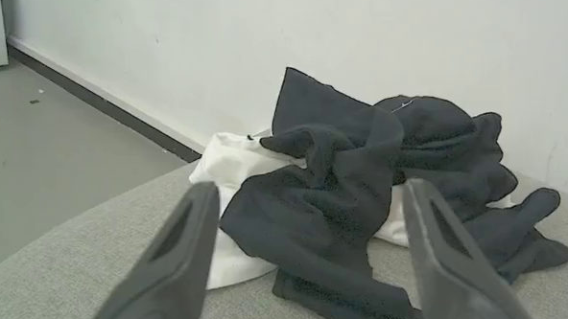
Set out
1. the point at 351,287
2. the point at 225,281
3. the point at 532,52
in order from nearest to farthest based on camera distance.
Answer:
1. the point at 351,287
2. the point at 225,281
3. the point at 532,52

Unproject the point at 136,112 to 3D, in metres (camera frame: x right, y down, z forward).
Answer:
(-0.375, -0.120, 1.238)

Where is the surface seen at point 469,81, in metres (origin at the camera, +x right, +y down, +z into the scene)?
(0.268, -0.112, 0.661)

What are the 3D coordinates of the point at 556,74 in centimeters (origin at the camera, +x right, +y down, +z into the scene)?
(35.6, -11.1, 58.4)

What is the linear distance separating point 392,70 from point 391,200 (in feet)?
1.40

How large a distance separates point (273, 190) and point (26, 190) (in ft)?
2.75

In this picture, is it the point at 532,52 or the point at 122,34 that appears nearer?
the point at 532,52

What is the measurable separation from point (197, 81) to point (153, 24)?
168 millimetres

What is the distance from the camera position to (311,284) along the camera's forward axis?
0.981 feet

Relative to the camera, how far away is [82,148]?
117.2cm

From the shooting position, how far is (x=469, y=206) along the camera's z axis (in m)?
0.36

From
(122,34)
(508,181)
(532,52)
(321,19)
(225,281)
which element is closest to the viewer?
(225,281)

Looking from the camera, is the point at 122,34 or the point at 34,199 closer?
the point at 34,199

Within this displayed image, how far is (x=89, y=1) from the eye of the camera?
46.86 inches

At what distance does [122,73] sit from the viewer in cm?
120.8

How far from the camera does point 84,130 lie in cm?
124.4

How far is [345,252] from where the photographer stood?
329 mm

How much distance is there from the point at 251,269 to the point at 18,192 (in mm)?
848

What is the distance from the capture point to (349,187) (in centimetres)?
32.8

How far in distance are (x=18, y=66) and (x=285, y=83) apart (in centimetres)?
136.6

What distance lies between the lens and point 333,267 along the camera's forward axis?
0.27 meters

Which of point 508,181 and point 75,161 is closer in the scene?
point 508,181

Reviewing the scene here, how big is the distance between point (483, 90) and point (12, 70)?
140.9 centimetres
